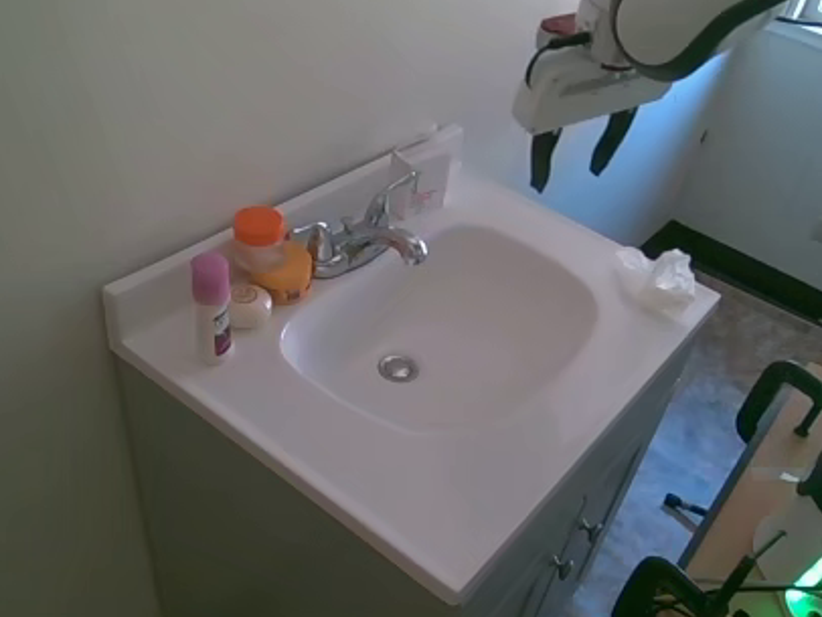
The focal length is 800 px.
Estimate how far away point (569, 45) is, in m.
0.772
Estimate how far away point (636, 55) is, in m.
0.660
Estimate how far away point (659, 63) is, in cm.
65.2
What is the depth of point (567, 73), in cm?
78.1
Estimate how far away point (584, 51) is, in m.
0.787
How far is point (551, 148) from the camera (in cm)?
86.8
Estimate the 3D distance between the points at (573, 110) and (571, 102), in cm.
1.3
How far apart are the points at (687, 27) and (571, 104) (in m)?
0.205
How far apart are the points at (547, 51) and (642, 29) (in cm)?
14.1
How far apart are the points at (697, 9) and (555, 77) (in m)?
0.185
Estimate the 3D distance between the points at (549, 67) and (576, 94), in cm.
5.1
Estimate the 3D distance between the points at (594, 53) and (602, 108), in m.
0.079
